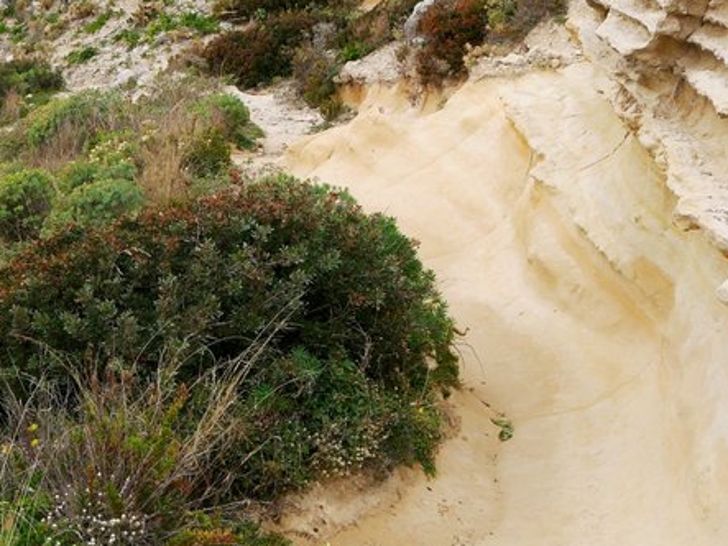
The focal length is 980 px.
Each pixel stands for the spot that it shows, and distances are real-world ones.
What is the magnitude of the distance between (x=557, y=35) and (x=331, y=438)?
7.20m

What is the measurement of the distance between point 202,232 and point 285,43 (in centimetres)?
1136

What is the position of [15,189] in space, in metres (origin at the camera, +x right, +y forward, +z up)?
(-3.49, 9.40, 0.82)

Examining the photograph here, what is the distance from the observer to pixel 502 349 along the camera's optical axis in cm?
794

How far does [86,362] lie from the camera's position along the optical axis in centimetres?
528

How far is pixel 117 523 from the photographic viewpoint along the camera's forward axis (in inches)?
168

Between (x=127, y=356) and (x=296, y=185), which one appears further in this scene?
(x=296, y=185)

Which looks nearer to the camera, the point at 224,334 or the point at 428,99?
the point at 224,334

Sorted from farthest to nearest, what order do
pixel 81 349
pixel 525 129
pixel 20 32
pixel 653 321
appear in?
pixel 20 32 > pixel 525 129 > pixel 653 321 > pixel 81 349

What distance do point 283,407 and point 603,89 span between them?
205 inches

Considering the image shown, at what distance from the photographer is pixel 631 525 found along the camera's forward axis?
603cm

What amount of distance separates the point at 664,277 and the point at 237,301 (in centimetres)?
334

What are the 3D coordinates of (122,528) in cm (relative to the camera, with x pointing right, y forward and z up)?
(-107, 429, -112)

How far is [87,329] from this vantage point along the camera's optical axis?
5306mm

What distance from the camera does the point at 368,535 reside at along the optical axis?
561 cm

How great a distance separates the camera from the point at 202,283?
18.8ft

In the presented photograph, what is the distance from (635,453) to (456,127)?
5.27 m

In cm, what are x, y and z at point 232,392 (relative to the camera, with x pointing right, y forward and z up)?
(-70, 512, -61)

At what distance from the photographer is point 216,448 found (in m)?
5.01

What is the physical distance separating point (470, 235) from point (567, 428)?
2950mm

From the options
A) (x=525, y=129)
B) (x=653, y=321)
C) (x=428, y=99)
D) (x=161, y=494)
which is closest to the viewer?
(x=161, y=494)

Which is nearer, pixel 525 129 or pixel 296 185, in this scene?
pixel 296 185

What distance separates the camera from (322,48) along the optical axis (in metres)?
16.0
